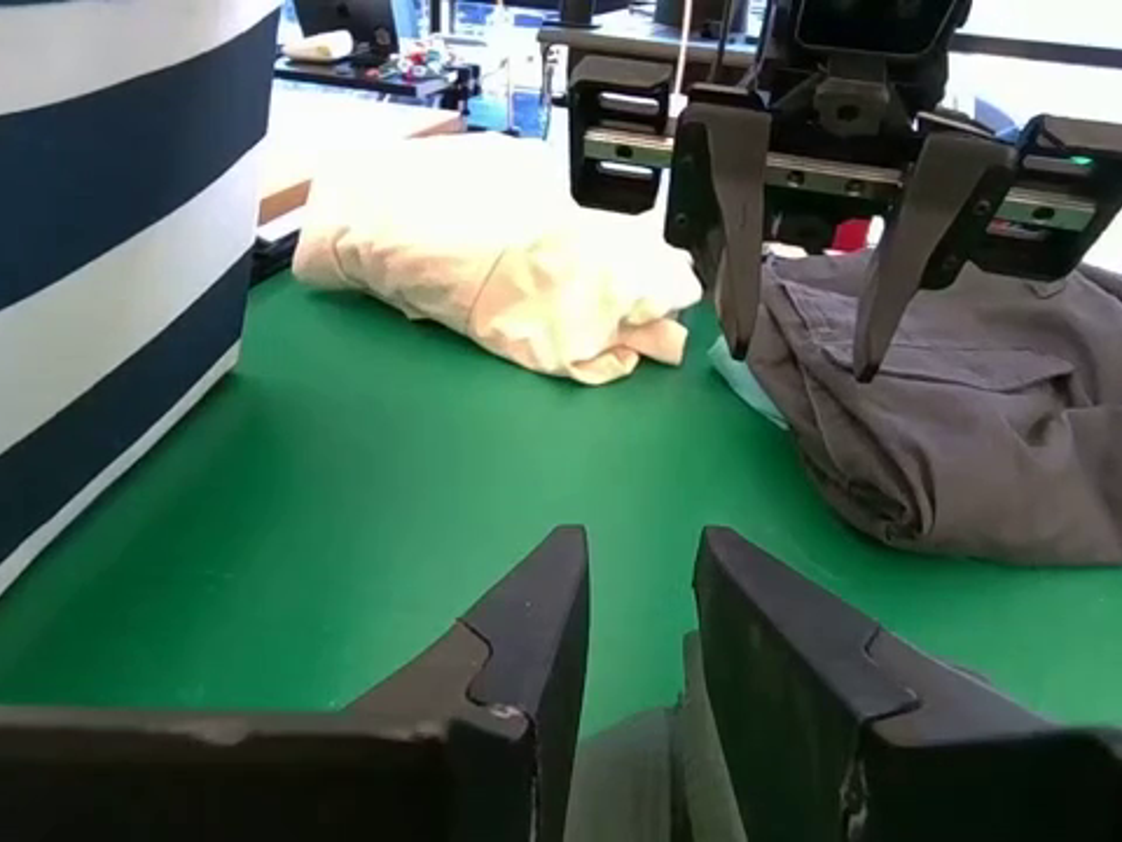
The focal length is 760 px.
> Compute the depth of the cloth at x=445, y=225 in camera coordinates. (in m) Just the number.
0.54
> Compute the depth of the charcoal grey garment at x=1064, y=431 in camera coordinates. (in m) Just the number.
0.40
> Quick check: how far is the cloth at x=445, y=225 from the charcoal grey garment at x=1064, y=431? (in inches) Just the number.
16
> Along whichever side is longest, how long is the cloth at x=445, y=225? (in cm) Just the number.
30
